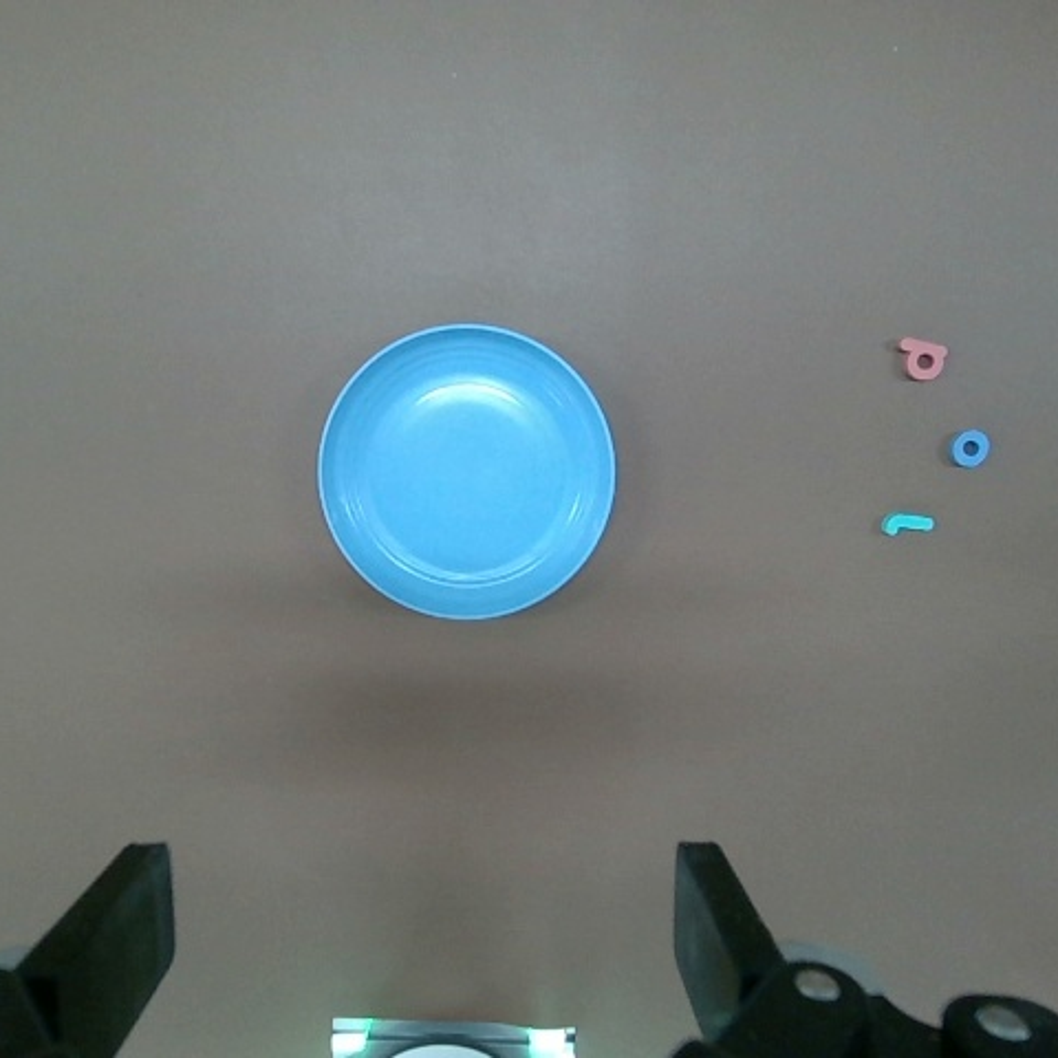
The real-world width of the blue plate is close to 19.7 centimetres.
